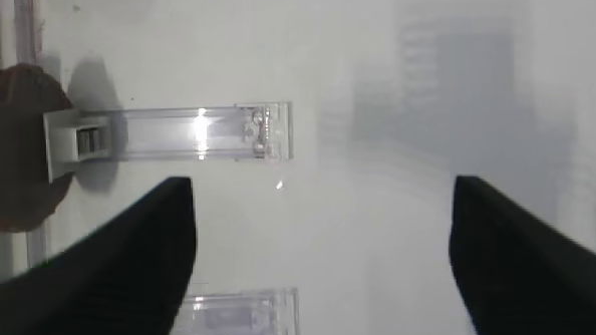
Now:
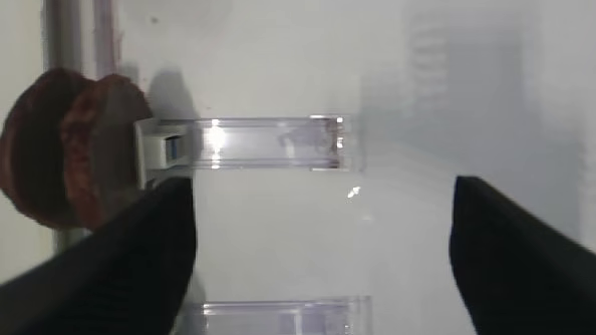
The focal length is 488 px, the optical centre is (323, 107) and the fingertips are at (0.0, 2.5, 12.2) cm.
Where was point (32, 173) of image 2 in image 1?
out of view
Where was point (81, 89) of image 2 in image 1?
out of view
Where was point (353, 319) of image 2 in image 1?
[280, 311]
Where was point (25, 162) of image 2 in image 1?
out of view
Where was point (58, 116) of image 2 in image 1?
out of view
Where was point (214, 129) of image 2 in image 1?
[137, 121]
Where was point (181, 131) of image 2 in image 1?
[101, 123]
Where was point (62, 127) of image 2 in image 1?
out of view
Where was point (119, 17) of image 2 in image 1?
[41, 5]
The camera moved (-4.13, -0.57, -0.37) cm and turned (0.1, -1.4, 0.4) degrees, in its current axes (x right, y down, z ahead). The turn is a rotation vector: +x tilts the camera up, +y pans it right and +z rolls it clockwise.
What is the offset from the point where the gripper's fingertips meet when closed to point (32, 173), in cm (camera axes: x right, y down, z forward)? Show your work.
In image 1: out of view, so can't triangulate
Depth ≈ 25.1 cm
Right of the camera ≈ -14.8 cm
Down from the camera ≈ 3.3 cm
Offset = (right, down, depth) − fingertips = (-14.8, 3.3, 25.1) − (0.0, 2.5, 12.2) = (-14.8, 0.8, 12.9) cm
Between the fingers? no
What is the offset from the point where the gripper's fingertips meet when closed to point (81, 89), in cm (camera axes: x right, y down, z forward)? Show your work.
In image 1: out of view, so can't triangulate
Depth ≈ 28.3 cm
Right of the camera = (x − centre x) × depth ÷ focal length = (81 − 323) × 28.3 ÷ 488 = -14.0 cm
Down from the camera = (y − centre y) × depth ÷ focal length = (89 − 107) × 28.3 ÷ 488 = -1.0 cm
Offset = (right, down, depth) − fingertips = (-14.0, -1.0, 28.3) − (0.0, 2.5, 12.2) = (-14.0, -3.5, 16.1) cm
Between the fingers? no
